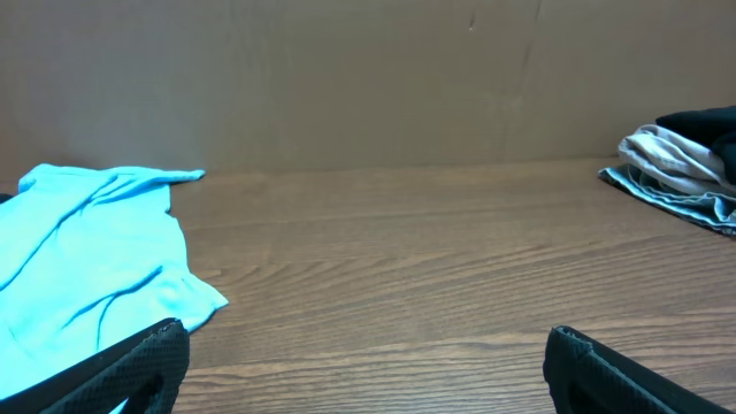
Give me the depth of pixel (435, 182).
22.9 inches

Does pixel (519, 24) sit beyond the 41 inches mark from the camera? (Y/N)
N

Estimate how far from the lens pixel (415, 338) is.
12.3 inches

